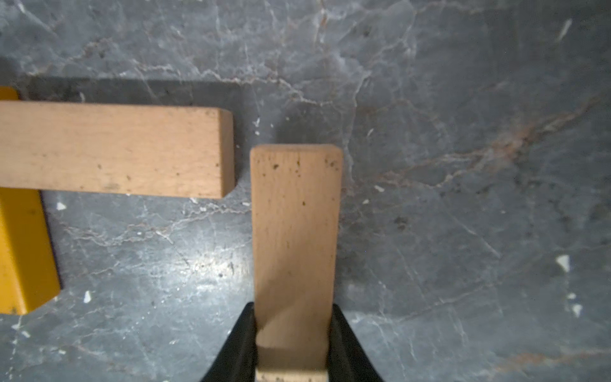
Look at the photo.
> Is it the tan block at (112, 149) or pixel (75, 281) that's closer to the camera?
Should be the tan block at (112, 149).
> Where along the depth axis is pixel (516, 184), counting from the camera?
Somewhere near 8.8 cm.
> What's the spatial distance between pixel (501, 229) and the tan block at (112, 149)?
15.9 cm or so.
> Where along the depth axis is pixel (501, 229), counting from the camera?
It's about 9.2 cm away.
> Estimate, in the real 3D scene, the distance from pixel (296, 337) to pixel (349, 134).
Roughly 7.7 cm.
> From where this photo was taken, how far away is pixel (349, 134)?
Estimated at 8.7 cm.
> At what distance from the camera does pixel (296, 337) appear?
It's about 8.1 cm away.
